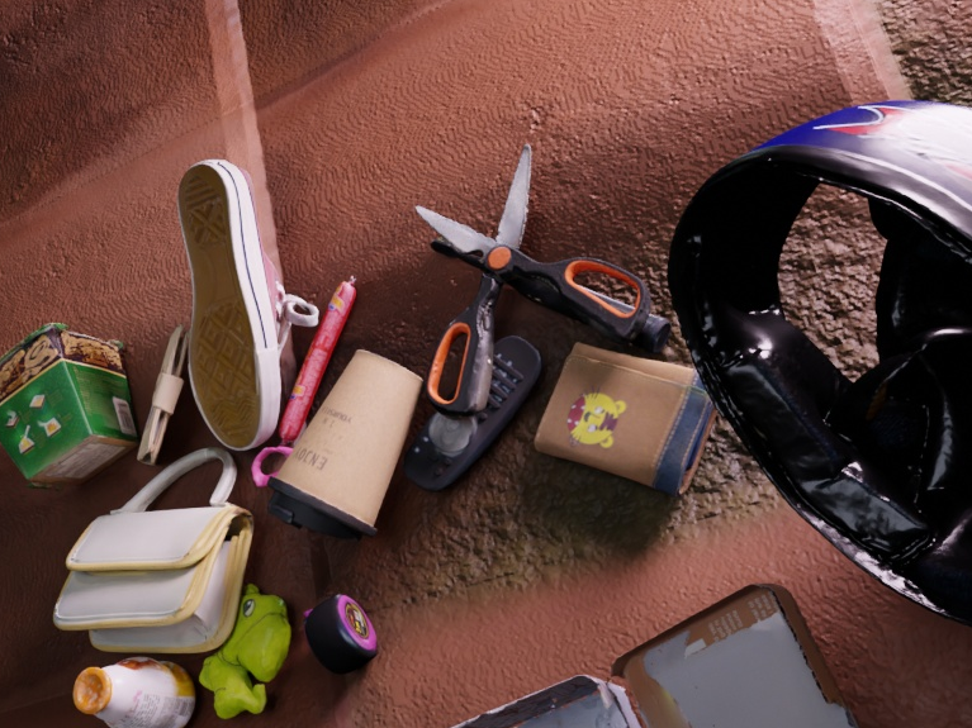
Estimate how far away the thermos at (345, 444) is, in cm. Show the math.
Opposite edges: (373, 352), (314, 532)
Physical span across the line of sight ≈ 14.5 cm
Span in the image = √((373 - 314)² + (532 - 352)²) = 189 px
Focal length ≈ 1160 px
Distance from the camera = focal length × physical span / span in the image = 1160 × 14.5 / 189 = 89.0 cm
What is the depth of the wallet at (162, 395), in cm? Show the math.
Opposite edges: (186, 329), (144, 464)
Physical span across the line of sight ≈ 12.3 cm
Span in the image = √((186 - 144)² + (464 - 329)²) = 141 px
Distance from the camera = focal length × physical span / span in the image = 1160 × 12.3 / 141 = 101.2 cm
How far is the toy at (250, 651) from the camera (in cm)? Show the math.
Opposite edges: (276, 595), (218, 717)
Physical span across the line of sight ≈ 10.7 cm
Span in the image = √((276 - 218)² + (717 - 595)²) = 135 px
Distance from the camera = focal length × physical span / span in the image = 1160 × 10.7 / 135 = 91.9 cm
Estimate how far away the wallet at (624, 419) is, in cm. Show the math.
Opposite edges: (552, 390), (707, 439)
Physical span across the line of sight ≈ 11.5 cm
Span in the image = √((707 - 552)² + (439 - 390)²) = 163 px
Distance from the camera = focal length × physical span / span in the image = 1160 × 11.5 / 163 = 81.8 cm
